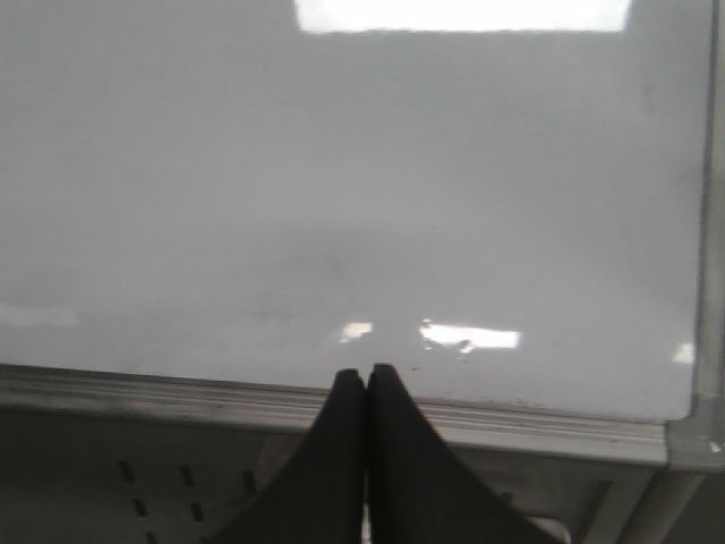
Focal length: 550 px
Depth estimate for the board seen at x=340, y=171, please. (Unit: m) approximately 0.253 m
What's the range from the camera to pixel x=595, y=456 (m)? approximately 0.230 m
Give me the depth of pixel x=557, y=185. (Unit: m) approximately 0.245 m
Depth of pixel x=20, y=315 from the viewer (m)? approximately 0.257 m
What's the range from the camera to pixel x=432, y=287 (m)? approximately 0.246 m
